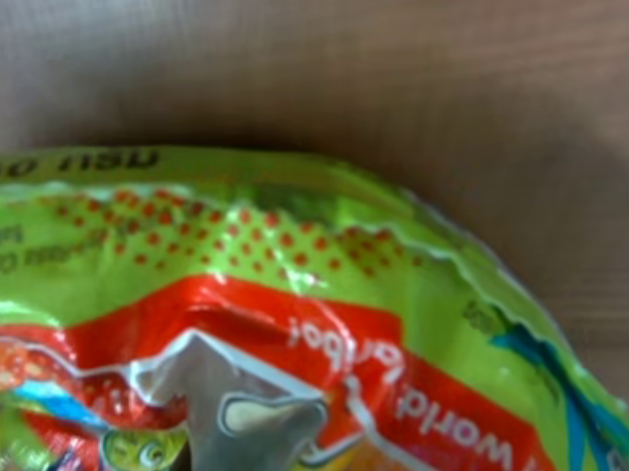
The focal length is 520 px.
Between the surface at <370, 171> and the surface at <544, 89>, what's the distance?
0.024 meters
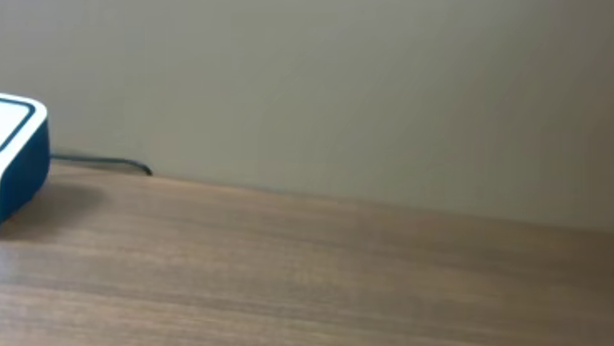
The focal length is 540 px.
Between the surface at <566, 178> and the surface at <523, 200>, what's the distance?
0.057 meters
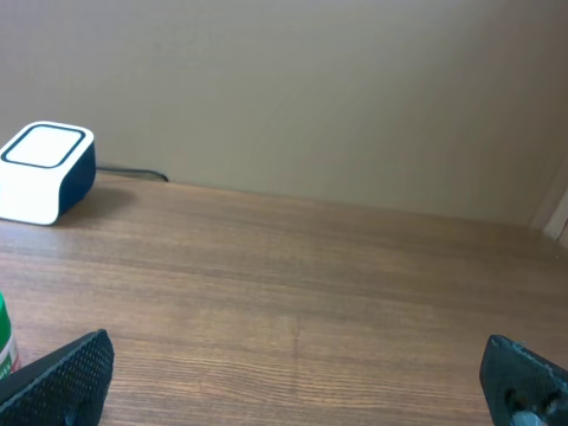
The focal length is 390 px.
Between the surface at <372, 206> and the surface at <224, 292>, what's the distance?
0.355 meters
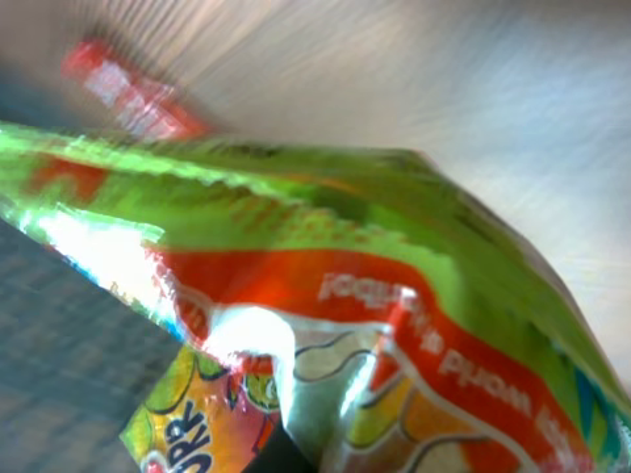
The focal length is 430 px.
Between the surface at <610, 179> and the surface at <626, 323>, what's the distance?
0.106 meters
